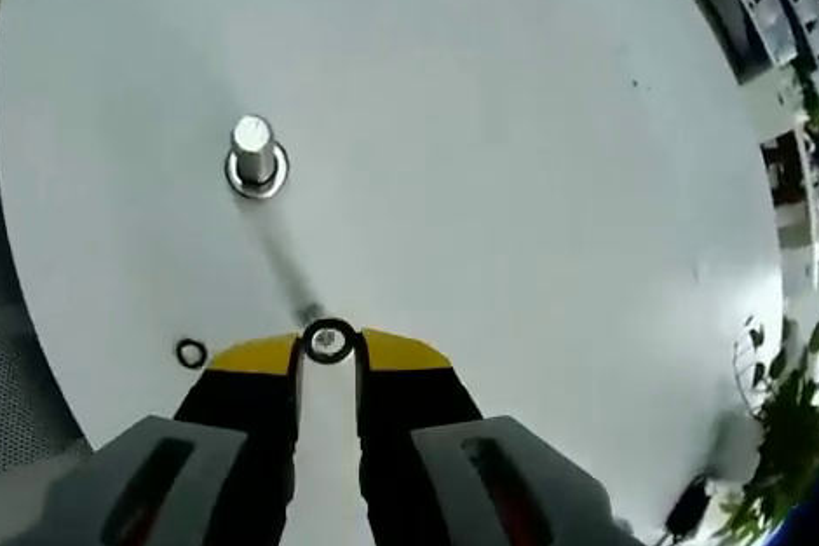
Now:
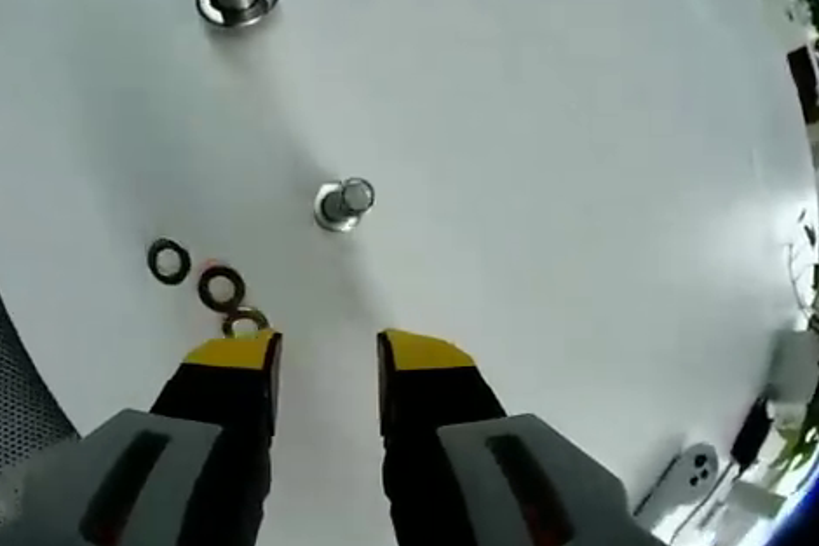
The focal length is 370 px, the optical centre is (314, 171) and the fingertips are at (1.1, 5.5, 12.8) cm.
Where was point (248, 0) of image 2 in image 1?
[266, 176]
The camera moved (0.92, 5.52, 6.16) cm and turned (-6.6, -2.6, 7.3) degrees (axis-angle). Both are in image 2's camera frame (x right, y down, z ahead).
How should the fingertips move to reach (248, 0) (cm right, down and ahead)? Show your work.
Match in image 1: (266, 176)
Lens distortion: too large to triangulate
Depth: about 14.0 cm
Right of the camera: about -2.7 cm
Down from the camera: about -7.1 cm
From the fingertips = (right, down, depth) - fingertips = (-2.7, -7.1, 14.0) - (1.1, 5.5, 12.8) = (-3.8, -12.6, 1.2) cm
Between the fingers? no
